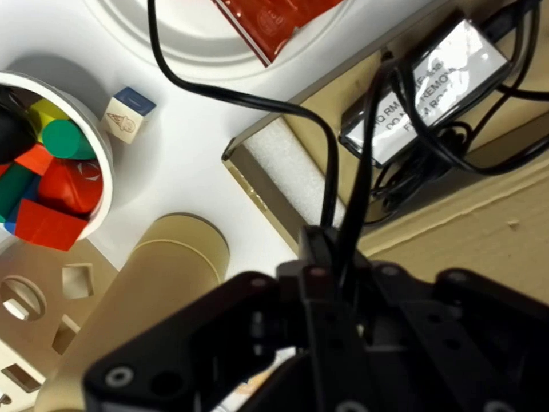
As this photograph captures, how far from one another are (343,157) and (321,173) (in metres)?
0.02

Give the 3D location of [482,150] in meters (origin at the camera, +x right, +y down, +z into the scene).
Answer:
(0.162, -0.044, 0.342)

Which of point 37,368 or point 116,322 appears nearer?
point 116,322

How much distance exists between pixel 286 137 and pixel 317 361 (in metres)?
0.28

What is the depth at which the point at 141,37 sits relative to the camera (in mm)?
319

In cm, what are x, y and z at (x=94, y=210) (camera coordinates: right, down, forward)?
(-16.1, 0.4, 36.3)

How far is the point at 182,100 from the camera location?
353 millimetres

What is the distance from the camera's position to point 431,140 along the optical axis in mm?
288

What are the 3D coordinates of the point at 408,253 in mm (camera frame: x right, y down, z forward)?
(110, 39, 354)

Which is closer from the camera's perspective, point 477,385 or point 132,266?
point 477,385

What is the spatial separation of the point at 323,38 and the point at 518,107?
15.6 cm

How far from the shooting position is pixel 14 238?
41.1cm

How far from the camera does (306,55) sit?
327 mm

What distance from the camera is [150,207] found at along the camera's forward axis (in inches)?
16.21

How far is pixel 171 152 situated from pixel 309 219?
0.14 meters

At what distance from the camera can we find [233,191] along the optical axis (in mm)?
394

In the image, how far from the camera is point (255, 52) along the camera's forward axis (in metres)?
0.29

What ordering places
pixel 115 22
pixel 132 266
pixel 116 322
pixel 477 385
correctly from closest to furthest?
1. pixel 477 385
2. pixel 116 322
3. pixel 115 22
4. pixel 132 266

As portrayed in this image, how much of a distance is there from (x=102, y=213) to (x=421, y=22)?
0.951ft

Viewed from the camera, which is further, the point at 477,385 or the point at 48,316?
the point at 48,316

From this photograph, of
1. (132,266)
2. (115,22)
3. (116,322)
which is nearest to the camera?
(116,322)

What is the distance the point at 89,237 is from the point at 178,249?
134 mm

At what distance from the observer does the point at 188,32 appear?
32.5 centimetres
